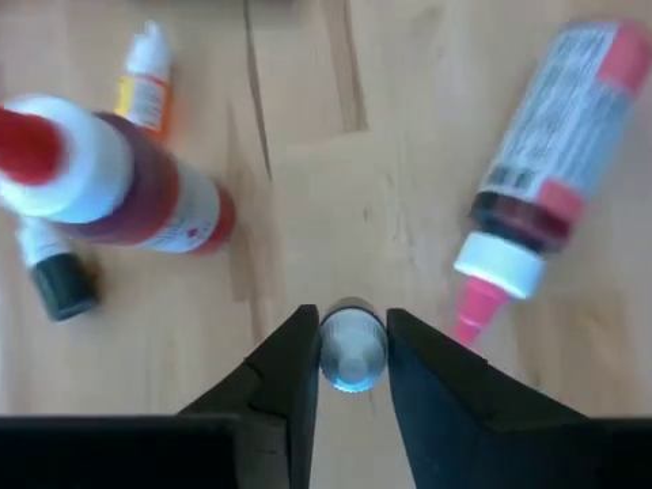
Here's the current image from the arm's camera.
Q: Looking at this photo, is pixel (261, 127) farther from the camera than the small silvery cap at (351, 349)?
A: yes
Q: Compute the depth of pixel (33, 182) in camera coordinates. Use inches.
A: 4 inches
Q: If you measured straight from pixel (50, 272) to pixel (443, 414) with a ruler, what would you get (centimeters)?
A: 17 centimeters
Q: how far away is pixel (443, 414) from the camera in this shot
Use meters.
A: 0.07 meters
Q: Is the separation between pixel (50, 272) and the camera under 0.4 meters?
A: yes
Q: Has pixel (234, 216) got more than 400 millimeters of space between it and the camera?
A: no
